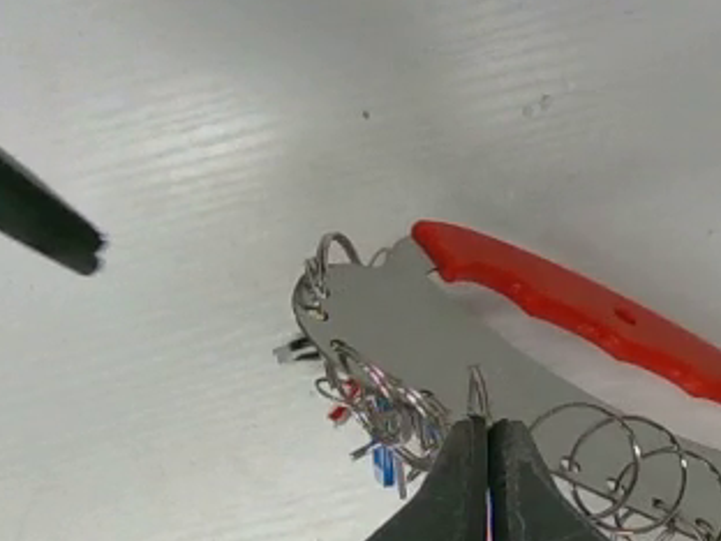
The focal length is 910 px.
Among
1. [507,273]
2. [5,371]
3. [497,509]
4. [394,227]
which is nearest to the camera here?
[497,509]

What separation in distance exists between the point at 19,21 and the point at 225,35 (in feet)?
0.195

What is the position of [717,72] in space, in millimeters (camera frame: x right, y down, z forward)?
(96, -53, 234)

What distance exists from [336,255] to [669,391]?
99mm

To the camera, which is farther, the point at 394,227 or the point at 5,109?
the point at 5,109

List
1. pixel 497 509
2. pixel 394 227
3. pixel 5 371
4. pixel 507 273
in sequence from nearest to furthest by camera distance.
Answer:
pixel 497 509 → pixel 507 273 → pixel 394 227 → pixel 5 371

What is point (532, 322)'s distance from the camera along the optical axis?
0.244 meters

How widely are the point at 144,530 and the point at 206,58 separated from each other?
13.5 cm

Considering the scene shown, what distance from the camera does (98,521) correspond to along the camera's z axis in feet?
0.888

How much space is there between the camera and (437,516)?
9.8 centimetres

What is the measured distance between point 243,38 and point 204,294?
72mm

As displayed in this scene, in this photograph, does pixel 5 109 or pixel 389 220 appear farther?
pixel 5 109

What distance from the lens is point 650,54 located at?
238mm

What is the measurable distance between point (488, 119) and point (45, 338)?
0.463 feet

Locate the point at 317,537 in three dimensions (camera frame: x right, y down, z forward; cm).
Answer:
(-1.2, 7.6, 25.7)

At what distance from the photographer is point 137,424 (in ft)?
0.880

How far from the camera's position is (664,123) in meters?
0.237

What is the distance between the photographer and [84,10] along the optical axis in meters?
0.271

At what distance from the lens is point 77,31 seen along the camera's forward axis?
272mm

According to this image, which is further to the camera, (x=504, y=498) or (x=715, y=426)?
(x=715, y=426)

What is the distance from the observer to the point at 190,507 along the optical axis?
265 millimetres

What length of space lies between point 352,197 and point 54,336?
0.095 m

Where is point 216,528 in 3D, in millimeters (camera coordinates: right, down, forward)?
(-41, 74, 263)
